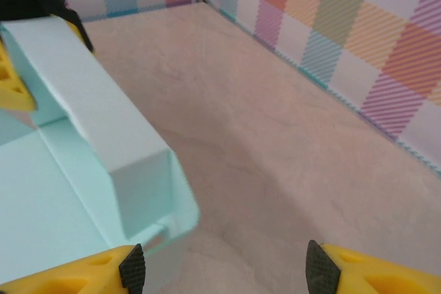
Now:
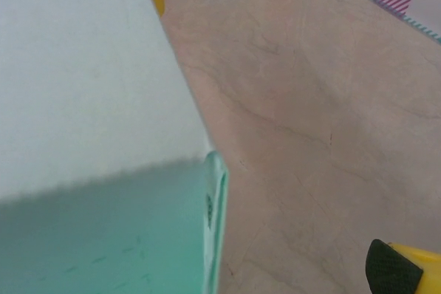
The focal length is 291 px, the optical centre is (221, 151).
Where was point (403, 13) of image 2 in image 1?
[274, 47]
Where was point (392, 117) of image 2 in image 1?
[267, 126]
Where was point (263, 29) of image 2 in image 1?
[167, 58]
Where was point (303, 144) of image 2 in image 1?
[205, 151]
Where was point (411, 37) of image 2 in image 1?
[279, 66]
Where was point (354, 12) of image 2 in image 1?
[239, 46]
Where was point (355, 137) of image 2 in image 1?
[242, 143]
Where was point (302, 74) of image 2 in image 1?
[201, 96]
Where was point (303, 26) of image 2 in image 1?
[200, 56]
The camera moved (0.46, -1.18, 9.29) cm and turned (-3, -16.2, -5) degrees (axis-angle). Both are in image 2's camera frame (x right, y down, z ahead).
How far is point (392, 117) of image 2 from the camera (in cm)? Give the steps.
Match in image 1: (267, 126)
Lens distortion: small
Corrected for the turn = (267, 126) rotated by (3, 16.2, 5) degrees = (361, 116)
Disparity in x = 361 - 392 = -31 px
Pixels from centre = 361 - 221 = 140 px
Depth = (focal length * move right - pixels from centre * move ahead) / disparity = (291 * 0.46 - 140 * 9.29) / (-31) = (133.86 - 1300.6) / (-31) = -1166.74 / (-31) = 37.6 cm
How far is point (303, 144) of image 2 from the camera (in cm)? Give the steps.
Match in image 1: (205, 151)
Lens distortion: small
Corrected for the turn = (205, 151) rotated by (3, 16.2, 5) degrees = (289, 138)
Disparity in x = 289 - 303 = -14 px
Pixels from centre = 289 - 221 = 68 px
Depth = (focal length * move right - pixels from centre * move ahead) / disparity = (291 * 0.46 - 68 * 9.29) / (-14) = (133.86 - 631.72) / (-14) = -497.86 / (-14) = 35.6 cm
